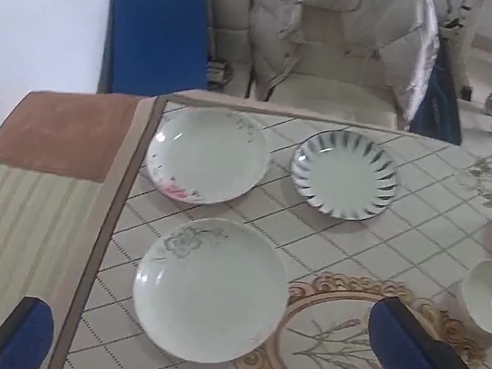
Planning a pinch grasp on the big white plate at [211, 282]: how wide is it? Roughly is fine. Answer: around 0.22 metres
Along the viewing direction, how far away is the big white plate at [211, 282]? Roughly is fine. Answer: around 0.54 metres
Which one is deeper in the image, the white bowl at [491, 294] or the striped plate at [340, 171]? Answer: the striped plate
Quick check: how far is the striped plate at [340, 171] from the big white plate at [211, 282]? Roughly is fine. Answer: around 0.29 metres
